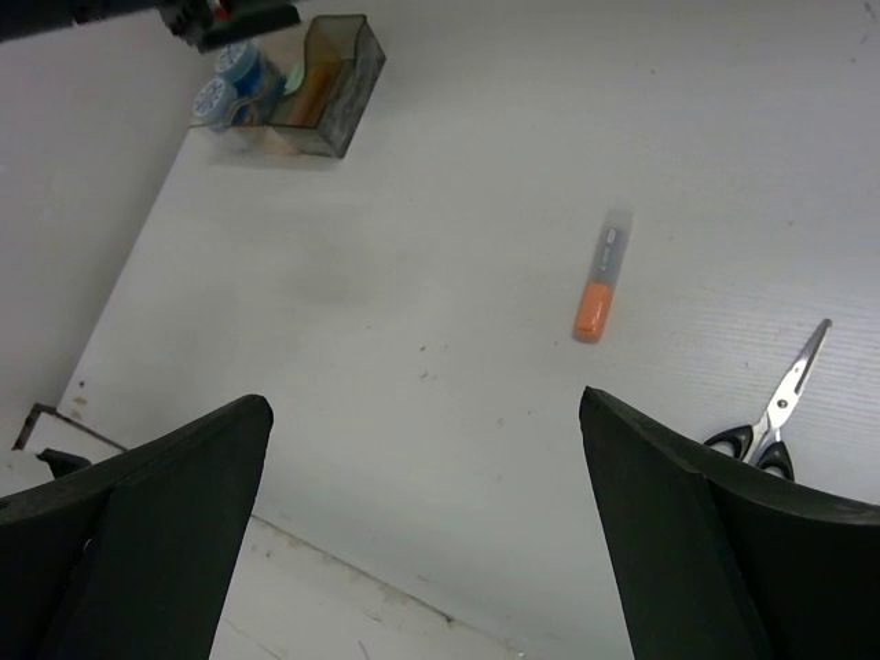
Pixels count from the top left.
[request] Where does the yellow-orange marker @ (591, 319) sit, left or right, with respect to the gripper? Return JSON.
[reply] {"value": "right"}
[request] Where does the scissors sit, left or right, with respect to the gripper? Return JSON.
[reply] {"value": "right"}
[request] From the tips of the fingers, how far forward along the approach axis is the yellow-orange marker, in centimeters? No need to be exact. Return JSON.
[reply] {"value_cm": 21}
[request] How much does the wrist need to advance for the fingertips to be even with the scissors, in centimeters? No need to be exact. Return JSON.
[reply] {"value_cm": 10}
